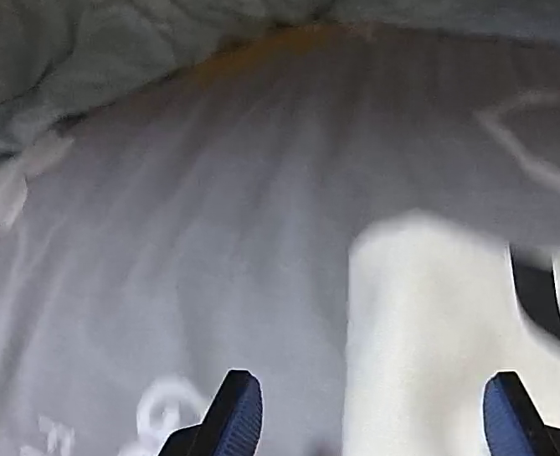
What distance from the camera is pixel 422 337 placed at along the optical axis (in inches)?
6.22

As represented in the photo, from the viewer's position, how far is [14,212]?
0.335m

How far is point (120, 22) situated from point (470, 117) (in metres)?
0.355

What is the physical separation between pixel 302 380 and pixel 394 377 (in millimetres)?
46

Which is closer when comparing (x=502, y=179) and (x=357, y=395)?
(x=357, y=395)

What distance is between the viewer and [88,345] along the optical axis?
0.223m

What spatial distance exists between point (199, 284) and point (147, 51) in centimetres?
30.9

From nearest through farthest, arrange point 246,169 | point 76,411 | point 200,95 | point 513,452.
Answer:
point 513,452, point 76,411, point 246,169, point 200,95

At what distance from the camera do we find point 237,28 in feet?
1.584

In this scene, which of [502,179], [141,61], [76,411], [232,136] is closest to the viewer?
[76,411]

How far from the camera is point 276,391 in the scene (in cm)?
18.4

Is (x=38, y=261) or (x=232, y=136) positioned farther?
(x=232, y=136)

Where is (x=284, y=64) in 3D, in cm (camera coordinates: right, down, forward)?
(0.1, -13.9, 42.7)

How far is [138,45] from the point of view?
462 mm

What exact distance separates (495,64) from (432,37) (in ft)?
0.258

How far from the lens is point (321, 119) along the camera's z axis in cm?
33.8

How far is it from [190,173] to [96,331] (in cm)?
12.3

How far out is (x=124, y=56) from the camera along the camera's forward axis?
46.2 centimetres

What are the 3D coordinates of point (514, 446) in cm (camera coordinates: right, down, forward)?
(4.3, 4.1, 8.3)

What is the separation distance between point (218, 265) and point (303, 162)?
3.50 inches

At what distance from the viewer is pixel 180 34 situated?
1.531ft

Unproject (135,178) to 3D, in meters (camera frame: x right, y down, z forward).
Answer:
(-0.095, -0.033, 0.328)

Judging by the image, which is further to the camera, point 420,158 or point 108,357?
point 420,158
